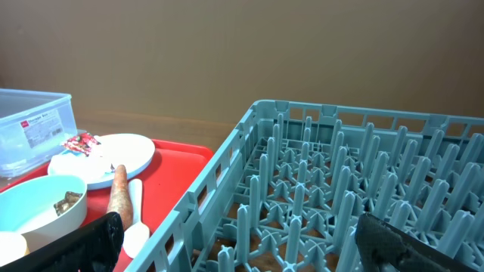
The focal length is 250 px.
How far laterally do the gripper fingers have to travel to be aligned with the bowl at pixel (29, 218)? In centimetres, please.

left: 30.5 centimetres

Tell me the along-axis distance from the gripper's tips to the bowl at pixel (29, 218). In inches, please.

7.7 inches

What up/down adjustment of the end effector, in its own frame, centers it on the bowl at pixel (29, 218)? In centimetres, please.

down: 18.4 centimetres

